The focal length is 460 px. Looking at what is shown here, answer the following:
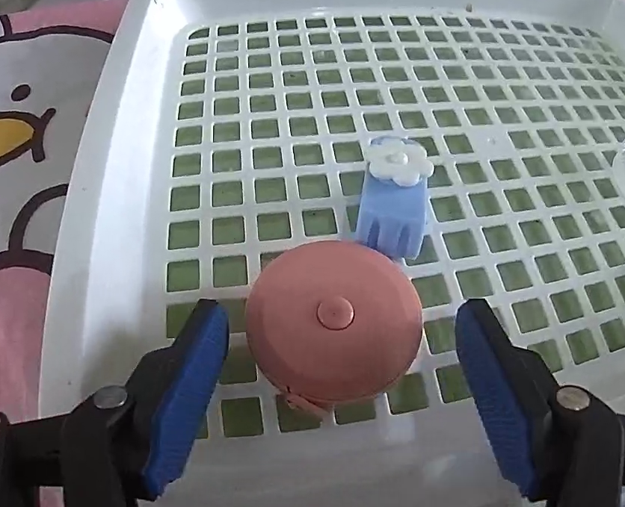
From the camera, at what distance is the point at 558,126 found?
7.46 inches

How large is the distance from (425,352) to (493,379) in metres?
0.05

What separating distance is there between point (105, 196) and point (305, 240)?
6.8 centimetres

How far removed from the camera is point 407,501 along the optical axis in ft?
0.30

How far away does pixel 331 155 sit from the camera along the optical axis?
0.18 metres

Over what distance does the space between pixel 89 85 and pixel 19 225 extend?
0.09 metres

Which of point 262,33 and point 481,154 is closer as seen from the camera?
point 481,154

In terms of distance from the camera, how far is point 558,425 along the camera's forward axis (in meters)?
0.07

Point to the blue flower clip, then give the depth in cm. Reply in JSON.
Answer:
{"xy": [395, 203], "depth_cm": 13.6}

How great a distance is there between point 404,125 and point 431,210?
44 millimetres

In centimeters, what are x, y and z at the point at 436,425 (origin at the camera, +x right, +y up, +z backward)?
(3.5, -5.1, -12.4)

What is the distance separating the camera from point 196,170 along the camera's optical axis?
0.17 m

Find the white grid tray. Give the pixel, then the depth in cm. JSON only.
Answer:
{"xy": [114, 164], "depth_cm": 14.4}

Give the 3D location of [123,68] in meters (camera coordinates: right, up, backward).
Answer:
(-0.079, 0.073, -0.166)

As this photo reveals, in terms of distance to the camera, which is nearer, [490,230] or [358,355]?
[358,355]

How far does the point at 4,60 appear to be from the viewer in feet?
0.71

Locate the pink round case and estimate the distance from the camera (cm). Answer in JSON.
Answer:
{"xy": [334, 334], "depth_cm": 12.3}

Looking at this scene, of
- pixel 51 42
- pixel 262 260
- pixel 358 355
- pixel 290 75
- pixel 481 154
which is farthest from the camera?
pixel 51 42

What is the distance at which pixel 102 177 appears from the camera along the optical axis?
137mm

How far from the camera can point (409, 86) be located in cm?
19.9
